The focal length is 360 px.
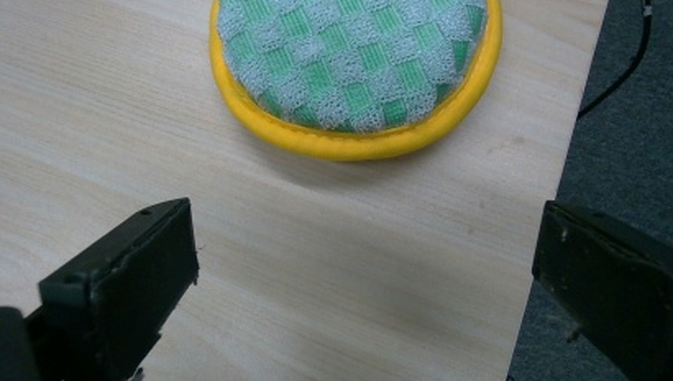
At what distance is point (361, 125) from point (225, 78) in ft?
0.20

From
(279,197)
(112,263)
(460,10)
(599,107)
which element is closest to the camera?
(112,263)

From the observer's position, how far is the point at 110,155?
6.03 inches

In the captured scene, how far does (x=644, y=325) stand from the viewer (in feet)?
0.20

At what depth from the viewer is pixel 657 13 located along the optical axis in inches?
33.67

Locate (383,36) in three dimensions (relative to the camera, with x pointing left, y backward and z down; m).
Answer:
(-0.017, -0.127, -0.055)

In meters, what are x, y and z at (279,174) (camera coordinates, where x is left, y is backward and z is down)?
(0.024, -0.148, -0.006)

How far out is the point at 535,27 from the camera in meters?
0.16

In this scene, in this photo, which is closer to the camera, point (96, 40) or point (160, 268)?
point (160, 268)

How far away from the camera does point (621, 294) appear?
65 mm

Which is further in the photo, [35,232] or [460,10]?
[35,232]

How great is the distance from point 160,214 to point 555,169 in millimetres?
144

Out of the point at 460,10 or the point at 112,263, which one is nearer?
the point at 112,263

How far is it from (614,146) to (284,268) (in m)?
0.93

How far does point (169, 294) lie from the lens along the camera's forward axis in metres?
0.08

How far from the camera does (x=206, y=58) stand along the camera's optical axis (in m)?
0.16

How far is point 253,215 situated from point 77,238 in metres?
0.07

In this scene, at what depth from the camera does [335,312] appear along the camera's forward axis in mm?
137

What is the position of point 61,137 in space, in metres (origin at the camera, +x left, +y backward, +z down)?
(0.122, -0.156, -0.024)

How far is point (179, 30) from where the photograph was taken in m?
0.16

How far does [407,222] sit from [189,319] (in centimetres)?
9.4

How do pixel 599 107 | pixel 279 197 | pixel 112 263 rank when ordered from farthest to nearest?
pixel 599 107
pixel 279 197
pixel 112 263

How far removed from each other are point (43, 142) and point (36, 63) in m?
0.04
